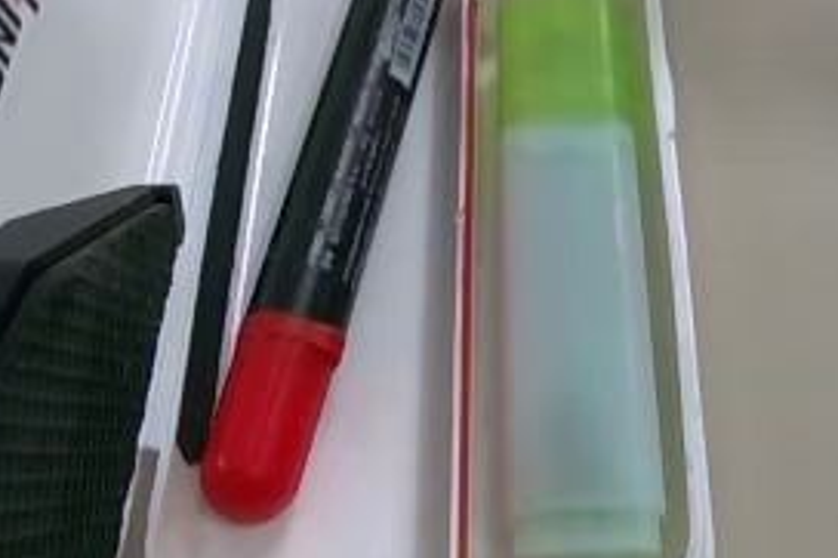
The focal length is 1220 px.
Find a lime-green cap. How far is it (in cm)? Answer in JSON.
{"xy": [559, 44], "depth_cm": 23.5}
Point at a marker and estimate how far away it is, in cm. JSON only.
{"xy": [306, 291], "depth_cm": 20.8}
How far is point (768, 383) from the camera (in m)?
0.21
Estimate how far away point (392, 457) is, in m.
0.20
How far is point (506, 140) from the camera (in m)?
0.23
